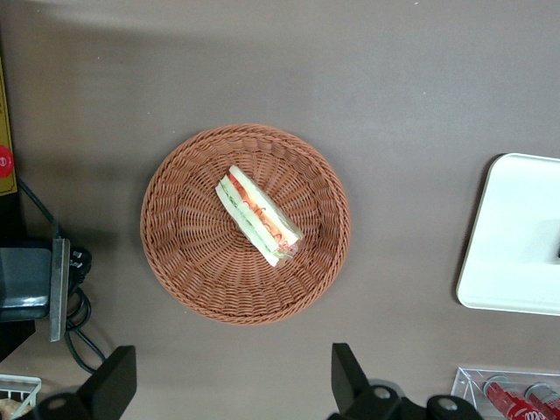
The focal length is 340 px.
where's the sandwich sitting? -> the sandwich is in the round brown wicker basket.
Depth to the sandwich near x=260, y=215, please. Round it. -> 0.42m
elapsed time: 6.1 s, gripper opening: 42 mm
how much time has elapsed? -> 6.1 s
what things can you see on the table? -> a wicker basket, a sandwich, a white tray, red cans and a black cable
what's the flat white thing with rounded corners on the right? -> a white tray
